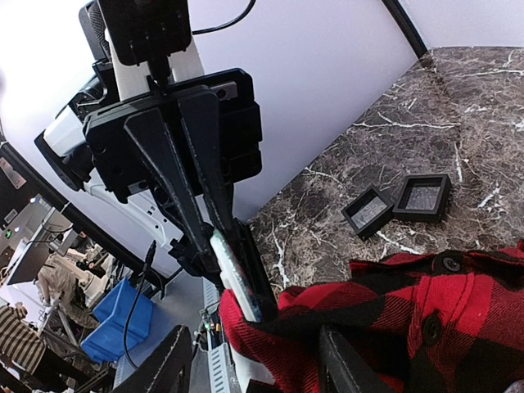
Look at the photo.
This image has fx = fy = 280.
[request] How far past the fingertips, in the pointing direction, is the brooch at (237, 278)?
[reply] 0.2 inches
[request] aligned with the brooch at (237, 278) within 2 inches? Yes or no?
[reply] yes
